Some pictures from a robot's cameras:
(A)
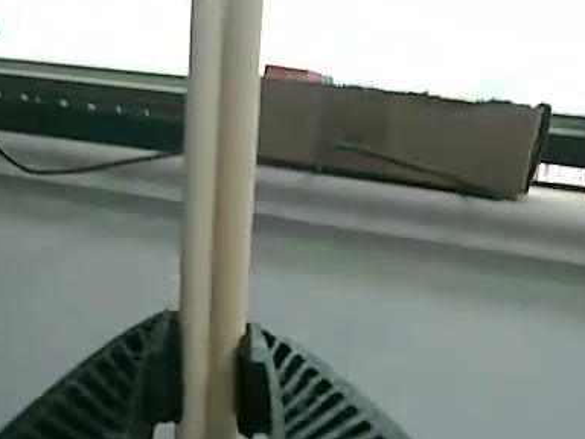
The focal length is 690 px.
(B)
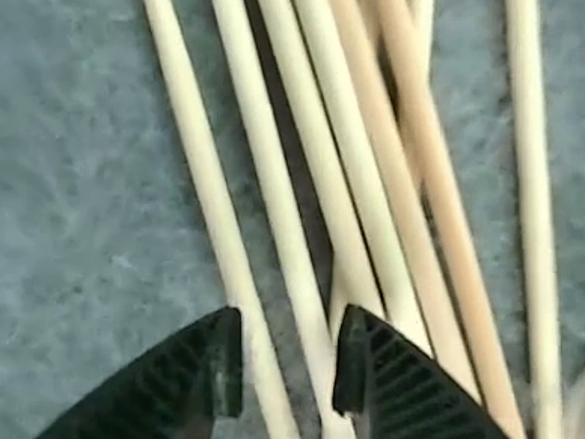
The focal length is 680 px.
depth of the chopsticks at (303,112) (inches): 5.1
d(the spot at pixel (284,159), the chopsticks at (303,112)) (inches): 0.4
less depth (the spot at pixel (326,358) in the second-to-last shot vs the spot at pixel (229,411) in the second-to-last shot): spot at pixel (229,411) in the second-to-last shot
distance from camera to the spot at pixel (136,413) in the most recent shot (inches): 3.9
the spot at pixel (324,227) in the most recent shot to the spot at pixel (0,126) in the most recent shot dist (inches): 2.6
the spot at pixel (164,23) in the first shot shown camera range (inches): 33.8
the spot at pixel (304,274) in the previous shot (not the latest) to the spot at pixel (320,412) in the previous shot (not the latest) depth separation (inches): 13.4
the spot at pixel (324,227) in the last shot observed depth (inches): 5.5
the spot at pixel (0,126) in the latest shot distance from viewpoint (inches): 5.2
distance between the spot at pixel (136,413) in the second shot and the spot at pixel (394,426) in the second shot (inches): 1.4
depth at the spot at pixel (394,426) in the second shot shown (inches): 3.8
